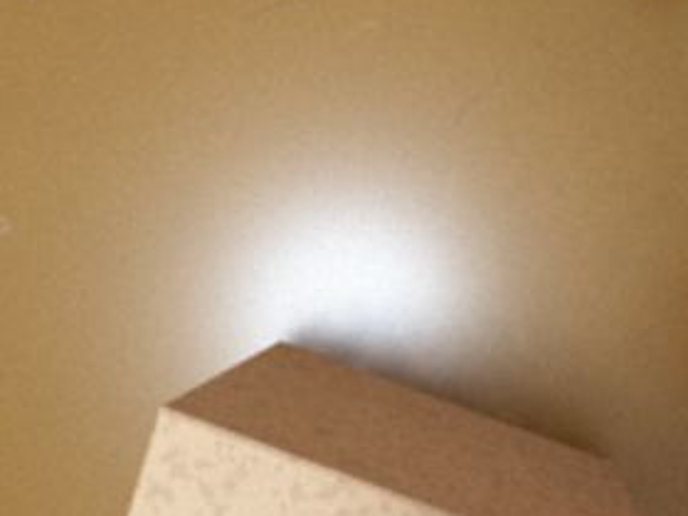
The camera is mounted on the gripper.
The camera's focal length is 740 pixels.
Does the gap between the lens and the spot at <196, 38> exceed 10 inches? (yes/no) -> no
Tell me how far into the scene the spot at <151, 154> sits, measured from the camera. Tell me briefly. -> Roughly 7.9 inches from the viewpoint.
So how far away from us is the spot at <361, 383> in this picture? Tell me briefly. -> Somewhere near 7.0 inches.
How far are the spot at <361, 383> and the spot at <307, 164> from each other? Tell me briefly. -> Close to 2.3 inches.
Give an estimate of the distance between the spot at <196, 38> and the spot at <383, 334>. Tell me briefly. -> About 3.4 inches apart.
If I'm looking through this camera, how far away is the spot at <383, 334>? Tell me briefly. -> Looks like 7.5 inches.
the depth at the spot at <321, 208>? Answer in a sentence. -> That's 7.5 inches.
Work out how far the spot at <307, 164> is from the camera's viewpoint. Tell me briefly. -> 7.5 inches or so.
